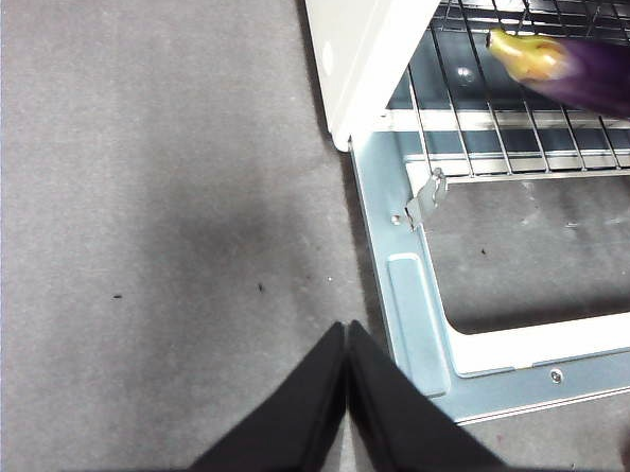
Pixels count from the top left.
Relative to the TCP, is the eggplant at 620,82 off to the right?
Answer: yes
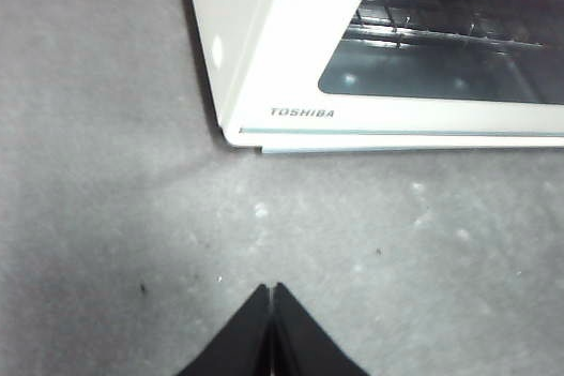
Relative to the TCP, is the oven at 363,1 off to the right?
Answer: yes
